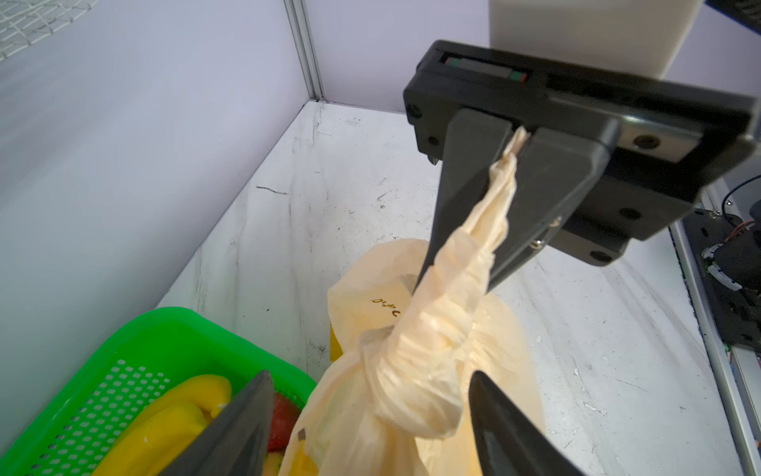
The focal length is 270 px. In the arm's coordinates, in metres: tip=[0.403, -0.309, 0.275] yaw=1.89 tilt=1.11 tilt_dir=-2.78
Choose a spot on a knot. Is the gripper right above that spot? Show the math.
Knot: pixel (411, 392)
Where the gripper would land: (393, 428)
Offset right in the image ≈ 0.013 m
Offset up in the image ≈ -0.004 m
Image right, in the arm's axes = (cos(yaw), sin(yaw)) = (cos(1.89), sin(1.89)) = (-0.314, 0.949)
Image up, in the arm's axes = (-sin(yaw), cos(yaw)) = (-0.949, -0.314)
Move = offset right × image right + offset up × image up = 0.013 × (-0.314, 0.949) + (-0.004) × (-0.949, -0.314) = (0.000, 0.014) m
Target = tip + move = (0.403, -0.309) + (0.000, 0.014) = (0.403, -0.295) m
Length of the move = √(0.000² + 0.014²) = 0.014 m
Lined up (within 0.02 m)? 0.014 < 0.02, so yes
